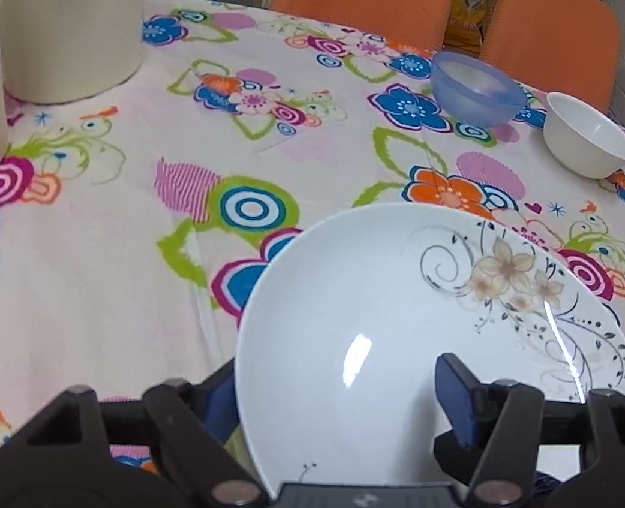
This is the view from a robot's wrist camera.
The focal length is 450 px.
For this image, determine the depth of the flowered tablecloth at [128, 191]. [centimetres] Its depth is about 24.9 cm.
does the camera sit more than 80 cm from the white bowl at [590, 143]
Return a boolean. false
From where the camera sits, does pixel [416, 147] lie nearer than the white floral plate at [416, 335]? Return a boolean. false
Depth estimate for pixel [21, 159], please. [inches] Roughly 9.7 in from the viewpoint.
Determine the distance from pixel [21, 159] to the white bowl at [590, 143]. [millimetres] Approximately 462 mm.
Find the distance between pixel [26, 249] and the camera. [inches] Somewhere near 8.1 in.
